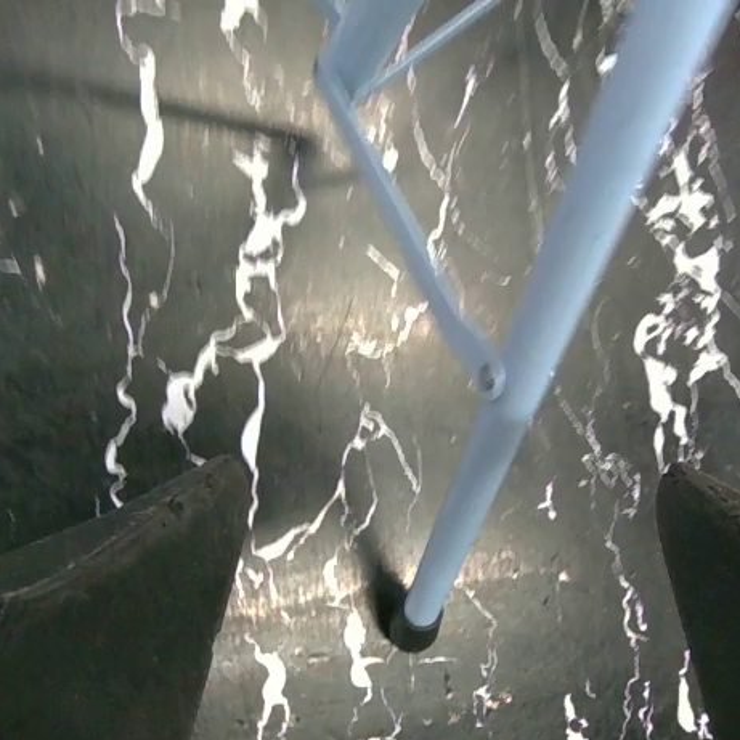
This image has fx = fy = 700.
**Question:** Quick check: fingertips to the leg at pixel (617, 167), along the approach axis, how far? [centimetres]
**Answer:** Around 2.4 centimetres forward.

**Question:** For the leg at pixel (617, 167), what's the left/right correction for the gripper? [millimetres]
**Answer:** It comes to 29 millimetres right.

